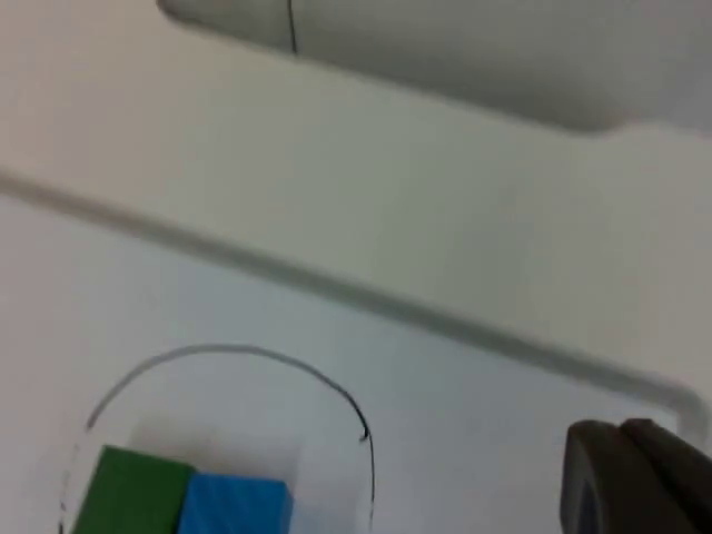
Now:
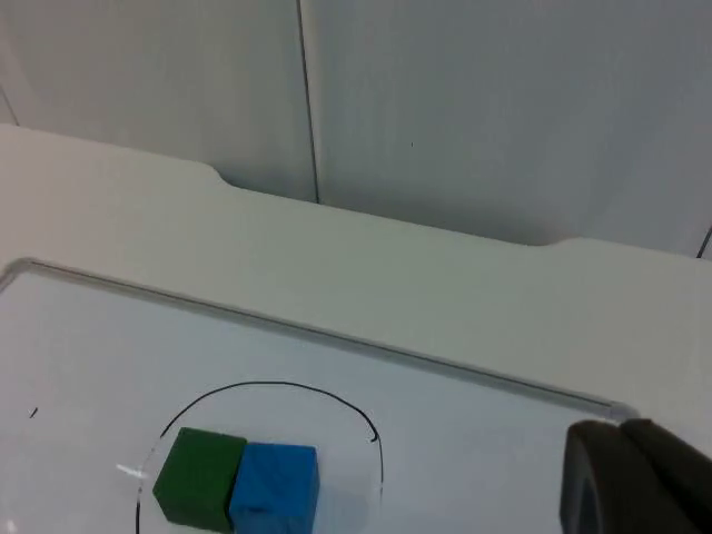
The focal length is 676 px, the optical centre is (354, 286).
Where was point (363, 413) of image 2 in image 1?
[350, 397]
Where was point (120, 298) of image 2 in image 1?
[25, 212]
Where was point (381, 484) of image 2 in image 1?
[372, 502]
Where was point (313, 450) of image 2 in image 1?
[282, 483]
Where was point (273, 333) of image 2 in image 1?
[232, 273]
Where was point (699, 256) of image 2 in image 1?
out of view
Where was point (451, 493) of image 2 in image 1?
[462, 516]
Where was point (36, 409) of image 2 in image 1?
out of view
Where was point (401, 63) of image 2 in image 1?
out of view
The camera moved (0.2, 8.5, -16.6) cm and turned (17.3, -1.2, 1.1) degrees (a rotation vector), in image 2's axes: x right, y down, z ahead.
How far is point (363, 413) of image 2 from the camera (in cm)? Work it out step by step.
Same point in image 1: (350, 397)
Lens distortion: small
With the camera's turn undone = (350, 397) rotated by (-17.3, 1.2, -1.1) degrees = (369, 625)
Shift in y = 625 − 413 = 212 px
Pixels from centre = 625 − 286 = 339 px
Depth = (focal length × move down − pixels from centre × move ahead) ÷ shift = (676 × 8.5 − 339 × (-16.6)) ÷ 212 = (5746 − (-5627.4)) ÷ 212 = 11373.4 ÷ 212 = 53.6 cm
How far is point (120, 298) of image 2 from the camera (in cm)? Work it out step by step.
Same point in image 1: (25, 212)
Lens distortion: small
With the camera's turn undone = (25, 212) rotated by (-17.3, 1.2, -1.1) degrees = (39, 424)
Shift in y = 424 − 298 = 126 px
Pixels from centre = 424 − 286 = 138 px
Depth = (focal length × move down − pixels from centre × move ahead) ÷ shift = (676 × 8.5 − 138 × (-16.6)) ÷ 126 = (5746 − (-2290.8)) ÷ 126 = 8036.8 ÷ 126 = 63.8 cm
